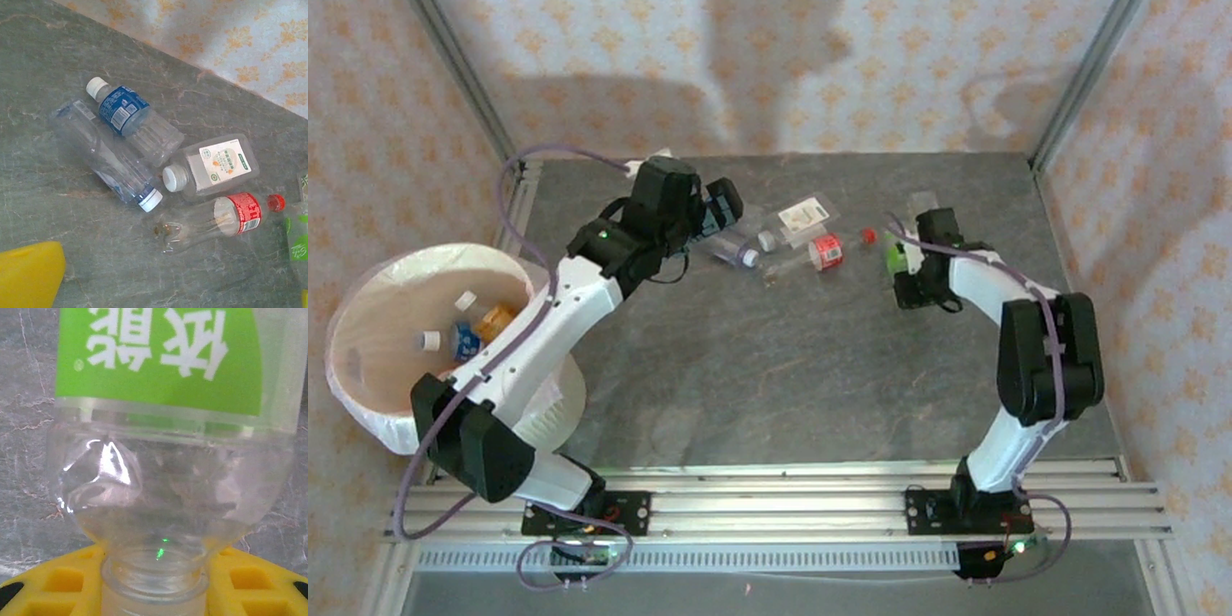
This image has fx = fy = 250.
(1) What is the lateral distance, with direction, from the gripper tips to the white cap at (151,200), in centimeters? A rough figure will do. Use signs: + is right.
Solution: -5
(2) Along the line the hand is pointing, how far ahead of the fingertips does the white cap at (151,200) lie, in centimeters? A rough figure will do.
Solution: 21
